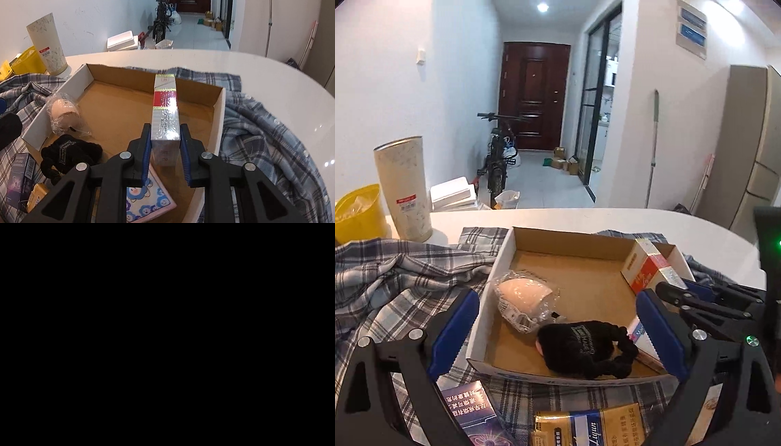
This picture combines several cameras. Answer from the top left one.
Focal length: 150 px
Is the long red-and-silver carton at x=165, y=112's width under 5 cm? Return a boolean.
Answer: True
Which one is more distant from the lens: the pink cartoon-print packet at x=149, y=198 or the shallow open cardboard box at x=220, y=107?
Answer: It's the shallow open cardboard box.
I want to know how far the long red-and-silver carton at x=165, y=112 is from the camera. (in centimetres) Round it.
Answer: Estimated at 13 cm.
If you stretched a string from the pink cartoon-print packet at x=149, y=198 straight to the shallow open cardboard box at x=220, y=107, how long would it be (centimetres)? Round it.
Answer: The distance is about 12 cm.
